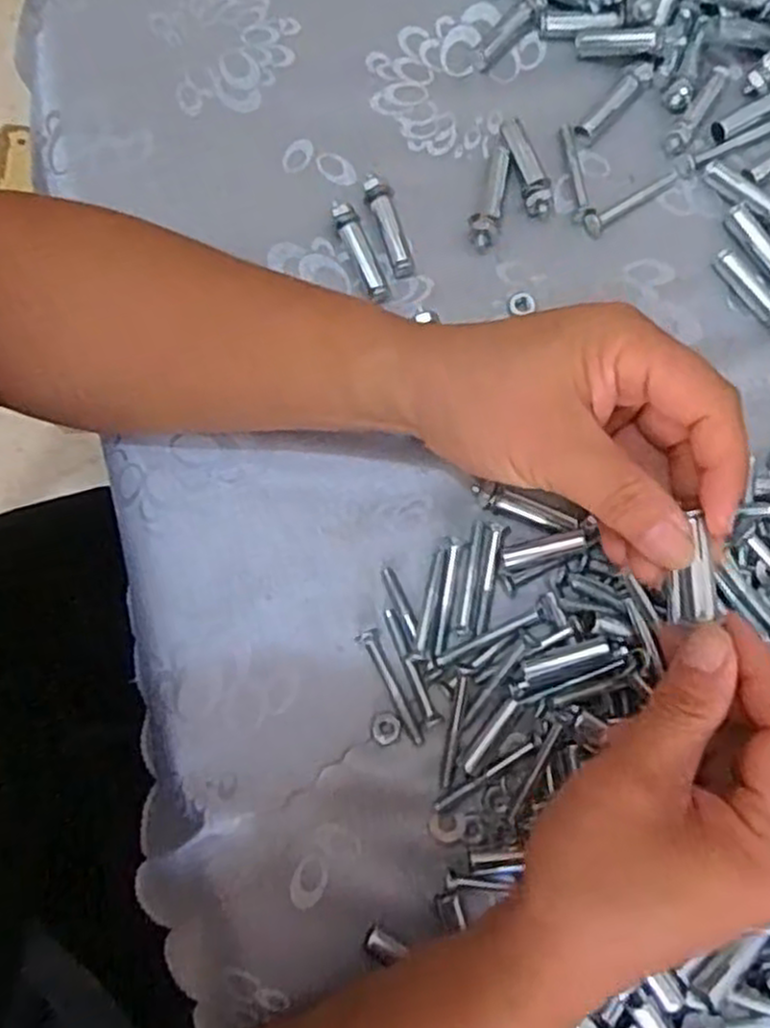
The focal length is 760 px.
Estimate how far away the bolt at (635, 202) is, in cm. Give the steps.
Opposite edges: (585, 231), (674, 171)
Actual size ≈ 5.6 cm
Size in the image = √((674 - 585)² + (231 - 171)²) = 107 px
Depth = focal length × actual size / size in the image = 760 × 5.6 / 107 = 39.8 cm
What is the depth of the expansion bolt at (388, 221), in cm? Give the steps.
Opposite edges: (372, 175), (404, 278)
Actual size ≈ 5.5 cm
Size in the image = √((404 - 372)² + (278 - 175)²) = 108 px
Depth = focal length × actual size / size in the image = 760 × 5.5 / 108 = 38.7 cm
